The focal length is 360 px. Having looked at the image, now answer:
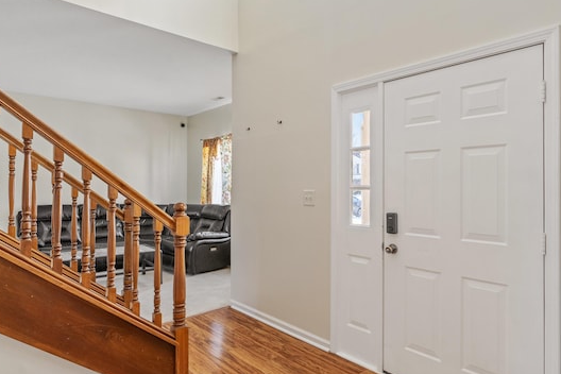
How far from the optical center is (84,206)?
6.33ft

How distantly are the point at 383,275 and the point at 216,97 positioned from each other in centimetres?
447

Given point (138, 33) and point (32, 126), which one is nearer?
point (32, 126)

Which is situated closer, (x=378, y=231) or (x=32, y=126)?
(x=32, y=126)

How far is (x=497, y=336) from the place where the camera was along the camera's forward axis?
1929 millimetres

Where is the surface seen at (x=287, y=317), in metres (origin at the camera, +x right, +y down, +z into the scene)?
(0.06, 1.13, 3.09)

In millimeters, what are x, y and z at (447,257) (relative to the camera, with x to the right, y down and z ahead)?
(979, 414, 2113)

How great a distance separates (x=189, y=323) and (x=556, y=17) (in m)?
3.36

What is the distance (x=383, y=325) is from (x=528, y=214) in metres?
1.14

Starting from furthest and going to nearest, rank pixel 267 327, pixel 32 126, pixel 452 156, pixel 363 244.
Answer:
1. pixel 267 327
2. pixel 363 244
3. pixel 452 156
4. pixel 32 126

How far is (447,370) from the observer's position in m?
2.11

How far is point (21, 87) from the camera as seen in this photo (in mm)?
5268

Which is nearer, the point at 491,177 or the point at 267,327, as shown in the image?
the point at 491,177

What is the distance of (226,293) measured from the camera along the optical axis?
164 inches

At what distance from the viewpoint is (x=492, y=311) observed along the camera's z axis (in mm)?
1944

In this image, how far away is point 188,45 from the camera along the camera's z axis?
3.50 metres

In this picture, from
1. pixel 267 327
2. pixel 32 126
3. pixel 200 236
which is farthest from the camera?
pixel 200 236

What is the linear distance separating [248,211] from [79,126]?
431 cm

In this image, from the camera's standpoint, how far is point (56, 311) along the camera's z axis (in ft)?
5.75

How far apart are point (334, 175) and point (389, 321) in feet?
3.53

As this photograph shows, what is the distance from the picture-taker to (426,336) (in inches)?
87.0

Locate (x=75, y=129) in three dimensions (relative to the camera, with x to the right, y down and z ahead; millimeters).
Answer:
(-3531, -998, 6084)

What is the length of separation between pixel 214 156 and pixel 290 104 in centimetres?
388
